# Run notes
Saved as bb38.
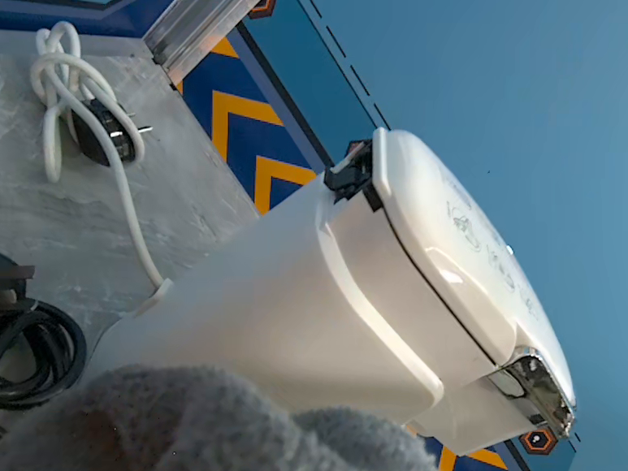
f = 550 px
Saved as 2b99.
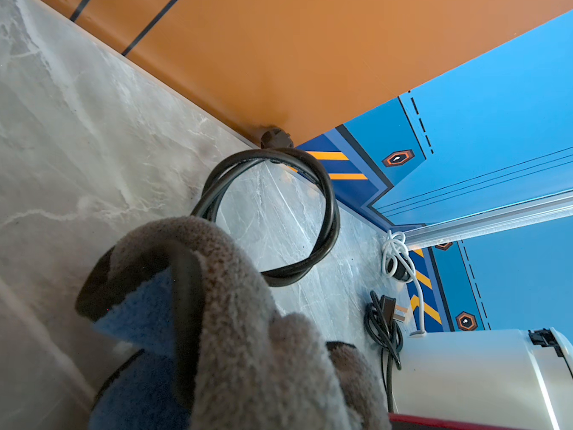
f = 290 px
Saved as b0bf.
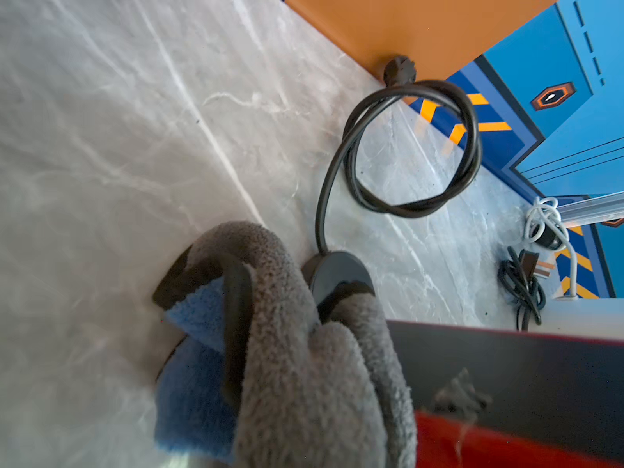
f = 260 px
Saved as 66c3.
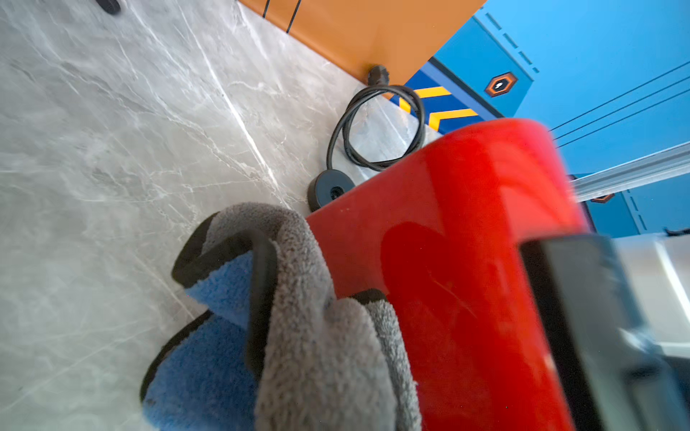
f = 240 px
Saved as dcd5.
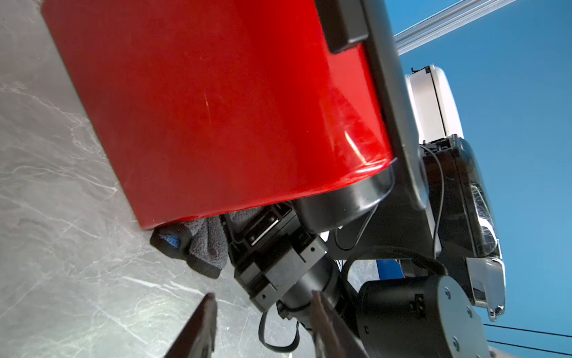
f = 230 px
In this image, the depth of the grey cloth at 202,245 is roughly 17 cm.
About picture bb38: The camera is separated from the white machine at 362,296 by 25 cm.
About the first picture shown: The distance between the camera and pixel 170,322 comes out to 31 cm.
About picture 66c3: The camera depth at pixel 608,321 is 8 cm.
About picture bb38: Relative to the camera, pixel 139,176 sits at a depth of 50 cm.
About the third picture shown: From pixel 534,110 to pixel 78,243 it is 51 cm.
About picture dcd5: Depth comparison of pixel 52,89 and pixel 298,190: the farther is pixel 52,89.
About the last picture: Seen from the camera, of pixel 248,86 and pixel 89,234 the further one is pixel 89,234.
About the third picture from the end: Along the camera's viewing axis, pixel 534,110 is 36 cm out.
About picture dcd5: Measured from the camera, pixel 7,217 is 13 cm away.
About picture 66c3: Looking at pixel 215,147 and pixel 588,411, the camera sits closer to pixel 588,411.
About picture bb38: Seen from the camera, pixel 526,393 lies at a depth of 28 cm.
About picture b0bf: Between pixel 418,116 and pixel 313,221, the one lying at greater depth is pixel 418,116.
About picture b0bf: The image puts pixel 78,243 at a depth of 12 cm.
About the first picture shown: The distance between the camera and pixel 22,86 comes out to 45 cm.
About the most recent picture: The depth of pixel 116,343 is 16 cm.
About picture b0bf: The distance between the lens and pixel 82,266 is 12 cm.
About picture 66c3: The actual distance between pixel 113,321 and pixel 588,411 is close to 24 cm.
